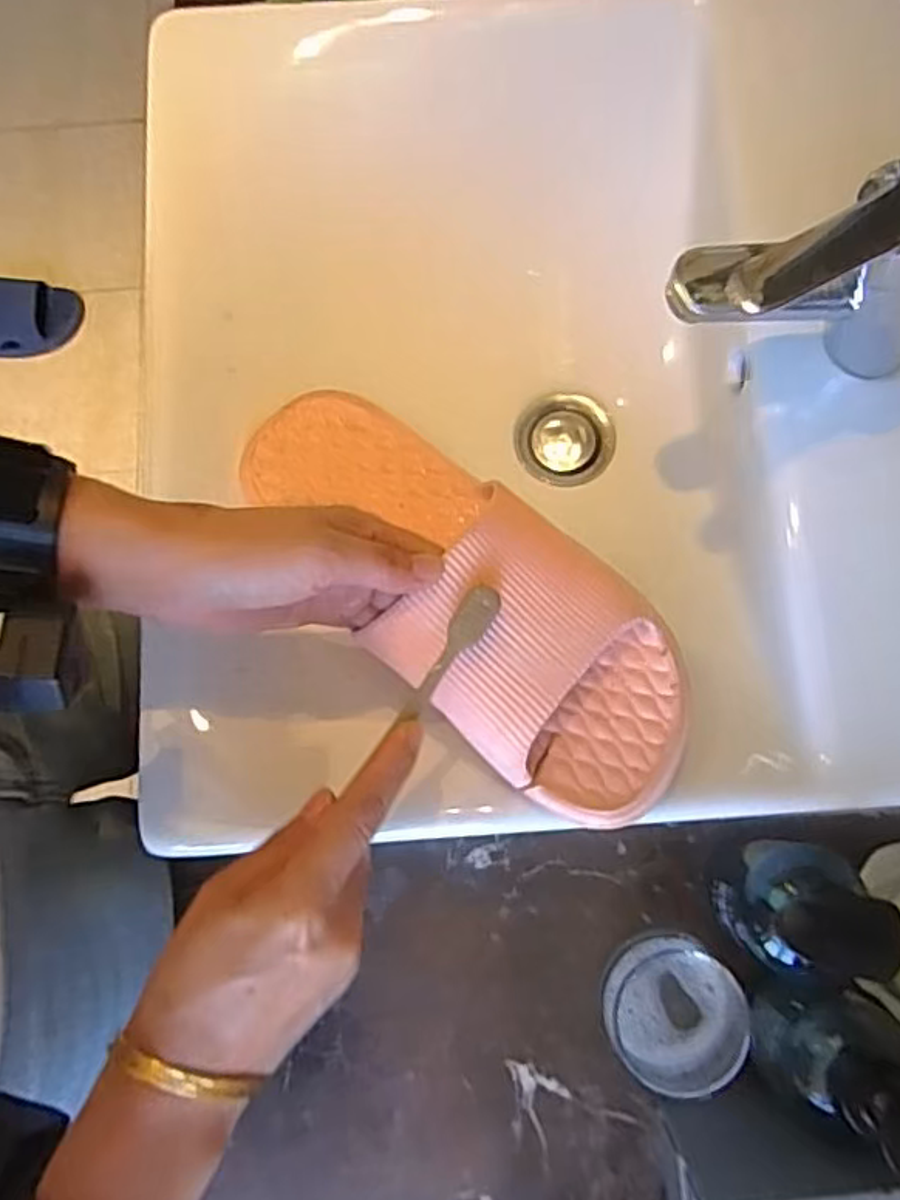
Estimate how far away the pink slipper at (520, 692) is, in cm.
39.6
